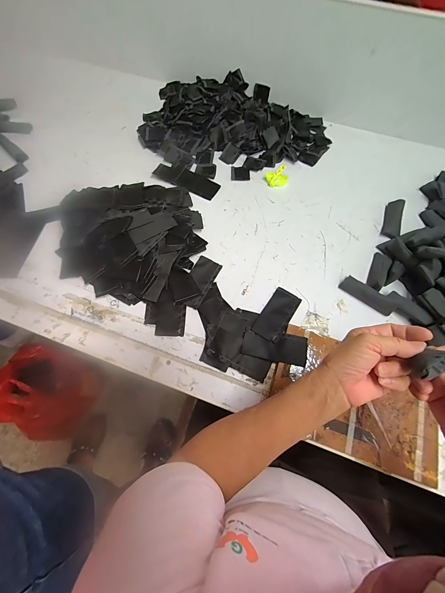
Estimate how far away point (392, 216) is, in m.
0.582
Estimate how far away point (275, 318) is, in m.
0.497
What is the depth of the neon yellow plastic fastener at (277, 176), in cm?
64.7
